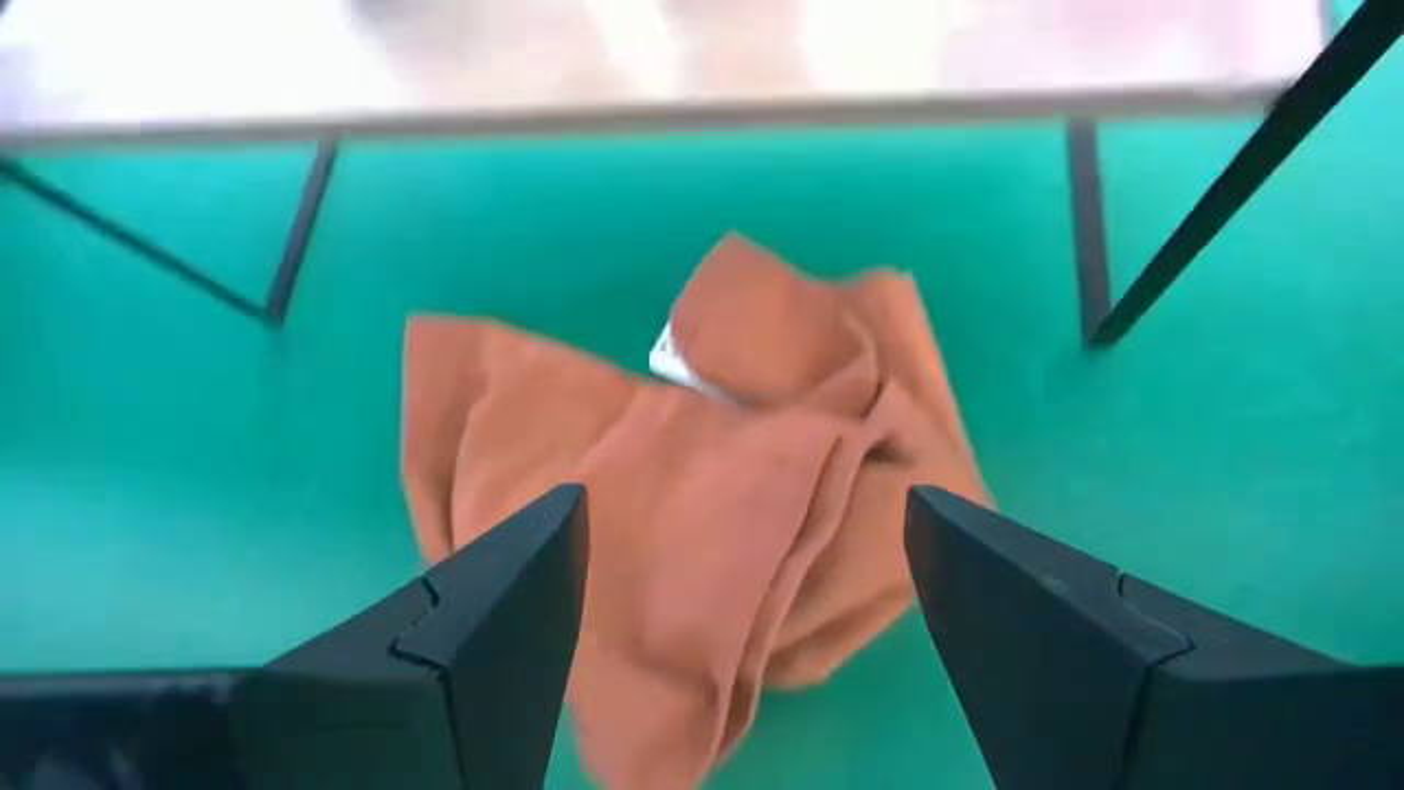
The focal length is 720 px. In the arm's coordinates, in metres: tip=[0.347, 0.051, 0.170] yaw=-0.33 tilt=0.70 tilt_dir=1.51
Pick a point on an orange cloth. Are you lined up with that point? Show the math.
Orange cloth: pixel (703, 505)
Where the gripper would land, going straight down: (821, 573)
Error right in the picture ≈ -0.044 m
Error up in the picture ≈ 0.026 m
Picture right, in the arm's axes = (cos(yaw), sin(yaw)) = (cos(-0.33), sin(-0.33)) = (0.946, -0.324)
Picture up, in the arm's axes = (-sin(yaw), cos(yaw)) = (0.324, 0.946)
Move = error right × picture right + error up × picture up = -0.044 × (0.946, -0.324) + 0.026 × (0.324, 0.946) = (-0.033, 0.039) m
New position = tip + move = (0.347, 0.051) + (-0.033, 0.039) = (0.314, 0.090) m
Length of the move = √((-0.033)² + 0.039²) = 0.051 m
Lined up (within 0.02 m)? 0.051 ≥ 0.02, so no
